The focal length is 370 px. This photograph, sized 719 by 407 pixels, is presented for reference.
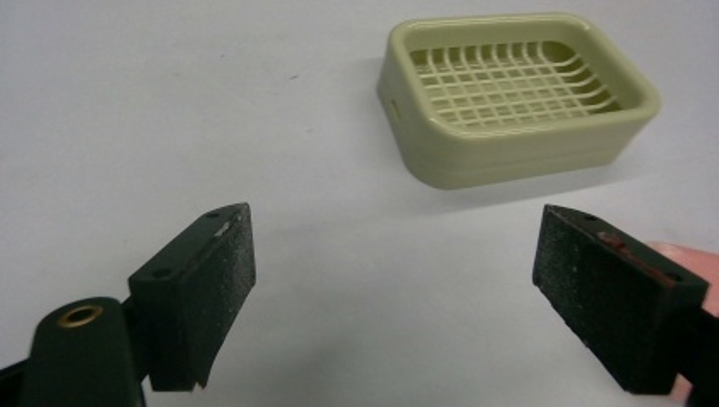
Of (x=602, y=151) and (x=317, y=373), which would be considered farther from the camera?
(x=602, y=151)

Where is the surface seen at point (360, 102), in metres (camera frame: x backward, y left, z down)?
(-0.199, 0.000, -0.055)

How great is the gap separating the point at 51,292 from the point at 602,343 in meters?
0.173

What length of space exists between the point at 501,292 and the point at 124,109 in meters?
0.196

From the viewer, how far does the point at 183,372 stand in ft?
0.210

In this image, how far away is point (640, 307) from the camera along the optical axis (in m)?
0.063

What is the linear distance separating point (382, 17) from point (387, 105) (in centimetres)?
8.9

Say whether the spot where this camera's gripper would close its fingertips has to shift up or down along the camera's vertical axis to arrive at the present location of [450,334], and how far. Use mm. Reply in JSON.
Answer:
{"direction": "down", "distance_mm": 42}

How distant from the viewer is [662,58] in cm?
25.0

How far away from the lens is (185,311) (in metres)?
0.063

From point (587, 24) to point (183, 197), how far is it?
22.7cm

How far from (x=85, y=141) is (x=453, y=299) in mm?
180

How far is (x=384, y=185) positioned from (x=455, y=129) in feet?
0.136

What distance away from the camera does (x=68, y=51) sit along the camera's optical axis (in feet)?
0.654

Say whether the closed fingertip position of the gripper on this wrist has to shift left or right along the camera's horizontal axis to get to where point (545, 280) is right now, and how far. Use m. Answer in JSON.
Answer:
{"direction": "right", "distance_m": 0.035}

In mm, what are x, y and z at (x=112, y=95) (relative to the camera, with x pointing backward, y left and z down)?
(-186, 126, -55)

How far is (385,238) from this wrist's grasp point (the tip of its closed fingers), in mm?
45

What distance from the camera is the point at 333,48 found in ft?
0.726

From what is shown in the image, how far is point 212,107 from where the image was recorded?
0.188m

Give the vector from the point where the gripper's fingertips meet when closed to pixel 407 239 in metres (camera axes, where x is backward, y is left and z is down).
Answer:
(-0.045, -0.011, 0.008)

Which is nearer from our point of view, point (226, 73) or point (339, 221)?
point (339, 221)

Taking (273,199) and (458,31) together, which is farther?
(458,31)

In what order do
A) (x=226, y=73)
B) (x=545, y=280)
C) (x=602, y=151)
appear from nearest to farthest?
(x=545, y=280) → (x=602, y=151) → (x=226, y=73)

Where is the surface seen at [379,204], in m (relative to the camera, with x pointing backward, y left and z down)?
(-0.166, -0.009, 0.000)

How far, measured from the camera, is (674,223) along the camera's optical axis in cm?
17.6

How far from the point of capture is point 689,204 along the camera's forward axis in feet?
0.601

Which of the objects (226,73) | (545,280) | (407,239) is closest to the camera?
(545,280)
